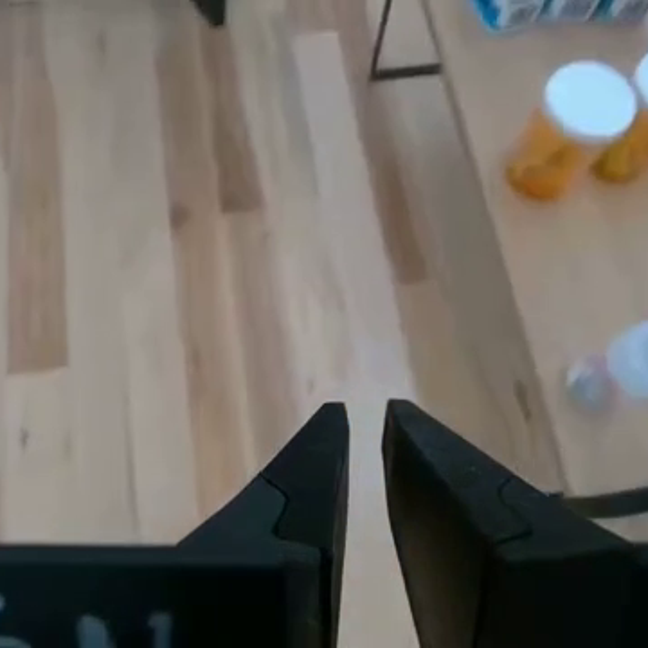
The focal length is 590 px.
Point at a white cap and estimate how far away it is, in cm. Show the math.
Position in the image: (589, 98)
Opposite edges: (558, 69), (622, 133)
Apparent span = sqrt((622 - 558)^2 + (133 - 69)^2) = 91 px
True span: about 4.6 cm
Distance = focal length * true span / apparent span = 590 * 4.6 / 91 = 29.8 cm
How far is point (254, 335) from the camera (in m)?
0.466
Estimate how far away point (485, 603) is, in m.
0.062
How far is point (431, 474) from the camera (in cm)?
7.8
